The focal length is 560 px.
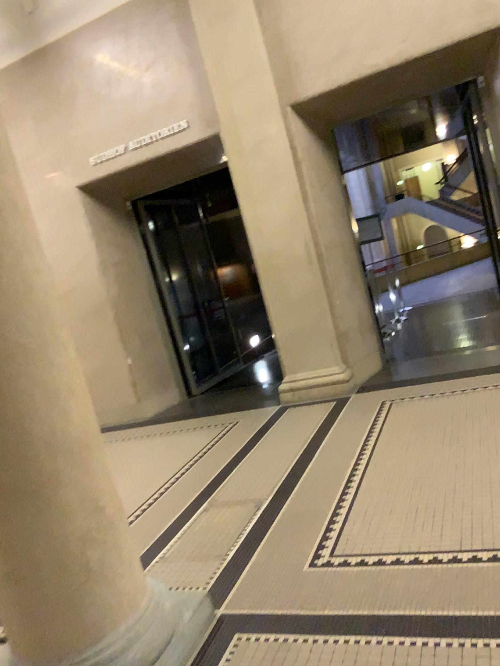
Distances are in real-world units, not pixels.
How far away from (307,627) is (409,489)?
1116 mm

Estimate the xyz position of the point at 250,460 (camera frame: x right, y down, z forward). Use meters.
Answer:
(0.01, 0.99, 4.08)

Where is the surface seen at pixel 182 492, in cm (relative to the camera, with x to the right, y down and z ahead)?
(-45, 114, 381)

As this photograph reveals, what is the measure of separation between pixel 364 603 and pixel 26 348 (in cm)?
160

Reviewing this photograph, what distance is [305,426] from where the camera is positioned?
14.9ft

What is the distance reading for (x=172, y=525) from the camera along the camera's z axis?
10.8ft

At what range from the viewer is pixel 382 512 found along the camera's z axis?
9.30ft

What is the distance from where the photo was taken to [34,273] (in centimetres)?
193

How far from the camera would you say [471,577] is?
2172mm

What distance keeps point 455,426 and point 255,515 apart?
1485mm

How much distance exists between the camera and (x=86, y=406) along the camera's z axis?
2.06 m

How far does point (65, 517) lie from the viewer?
1926 millimetres

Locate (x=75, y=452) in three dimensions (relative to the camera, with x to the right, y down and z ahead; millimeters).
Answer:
(-614, 451, 1975)

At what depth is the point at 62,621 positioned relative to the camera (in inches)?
76.7

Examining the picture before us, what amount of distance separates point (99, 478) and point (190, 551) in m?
1.12

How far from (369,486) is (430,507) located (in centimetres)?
46

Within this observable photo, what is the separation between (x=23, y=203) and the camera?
194 cm

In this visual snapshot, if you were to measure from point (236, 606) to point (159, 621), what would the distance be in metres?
0.41
